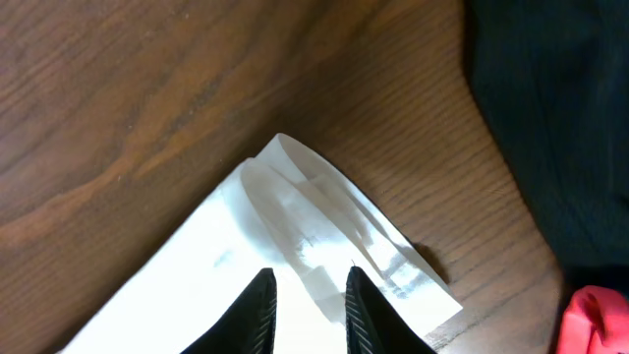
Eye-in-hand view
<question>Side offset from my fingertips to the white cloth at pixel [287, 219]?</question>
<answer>Left by 13 mm</answer>
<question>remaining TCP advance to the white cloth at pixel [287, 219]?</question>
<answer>66 mm</answer>
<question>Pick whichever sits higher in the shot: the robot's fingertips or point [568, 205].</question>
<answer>Point [568, 205]</answer>
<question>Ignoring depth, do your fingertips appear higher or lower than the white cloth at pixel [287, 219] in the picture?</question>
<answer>Lower</answer>
